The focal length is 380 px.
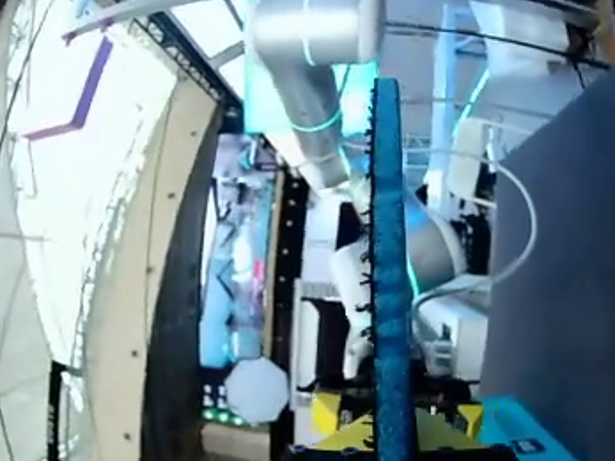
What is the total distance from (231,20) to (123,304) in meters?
4.222

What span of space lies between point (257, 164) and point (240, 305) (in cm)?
262.6

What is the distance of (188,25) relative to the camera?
3308 millimetres

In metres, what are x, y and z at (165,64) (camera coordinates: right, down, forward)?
(-2.391, -2.627, 5.315)

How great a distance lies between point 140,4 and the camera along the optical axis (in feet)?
6.176

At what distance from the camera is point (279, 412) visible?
493.9 centimetres

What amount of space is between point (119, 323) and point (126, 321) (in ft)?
0.417

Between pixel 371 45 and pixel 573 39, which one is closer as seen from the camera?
pixel 371 45

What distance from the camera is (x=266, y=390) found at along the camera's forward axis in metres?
4.909

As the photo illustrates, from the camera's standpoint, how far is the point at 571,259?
1.798 feet

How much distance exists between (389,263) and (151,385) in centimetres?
643.9

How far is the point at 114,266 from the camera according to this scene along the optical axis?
5.194m

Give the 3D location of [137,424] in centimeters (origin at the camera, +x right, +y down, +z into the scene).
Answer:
(-286.1, 285.5, 491.0)

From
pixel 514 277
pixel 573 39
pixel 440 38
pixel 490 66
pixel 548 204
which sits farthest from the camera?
pixel 440 38

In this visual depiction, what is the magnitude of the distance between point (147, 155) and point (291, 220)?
298.8 cm

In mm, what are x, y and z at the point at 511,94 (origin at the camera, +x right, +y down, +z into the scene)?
(1197, -877, 1959)

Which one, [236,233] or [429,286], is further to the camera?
[236,233]

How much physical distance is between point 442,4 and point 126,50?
4.249 m

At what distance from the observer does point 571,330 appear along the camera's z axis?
51.4 cm

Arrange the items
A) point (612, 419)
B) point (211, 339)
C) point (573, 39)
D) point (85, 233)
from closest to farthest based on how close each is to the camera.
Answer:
1. point (612, 419)
2. point (573, 39)
3. point (85, 233)
4. point (211, 339)

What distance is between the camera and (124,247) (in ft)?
17.543

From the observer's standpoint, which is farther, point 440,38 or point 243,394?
point 243,394

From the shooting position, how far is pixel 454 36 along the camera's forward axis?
90.81 inches
